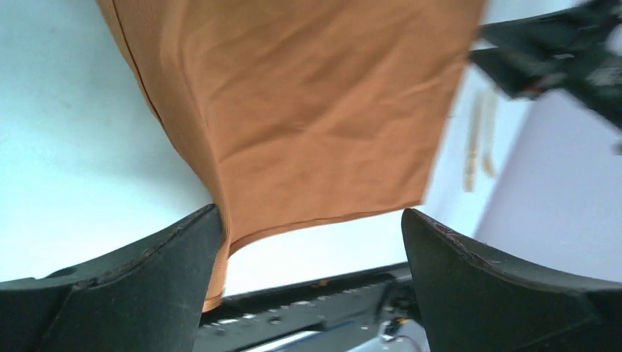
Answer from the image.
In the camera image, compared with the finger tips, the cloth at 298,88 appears higher.
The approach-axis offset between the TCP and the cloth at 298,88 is 14.4 centimeters.
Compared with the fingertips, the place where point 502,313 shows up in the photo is lower.
